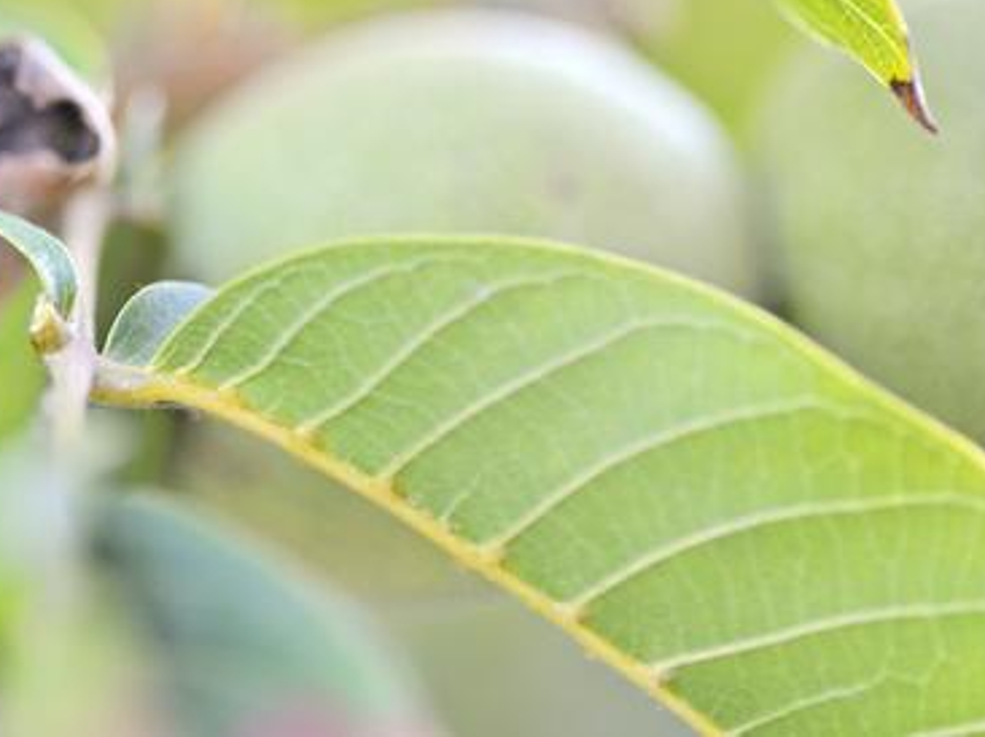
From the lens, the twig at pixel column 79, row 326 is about 9.1 in away.
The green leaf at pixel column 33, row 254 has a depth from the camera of 8.8 in.
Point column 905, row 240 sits 10.7 in from the camera.
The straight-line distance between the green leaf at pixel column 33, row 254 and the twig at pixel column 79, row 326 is 0.4 in.
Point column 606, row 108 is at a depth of 11.4 in.
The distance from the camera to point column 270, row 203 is 11.5 in.
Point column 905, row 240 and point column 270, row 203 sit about 2.2 in from each other.
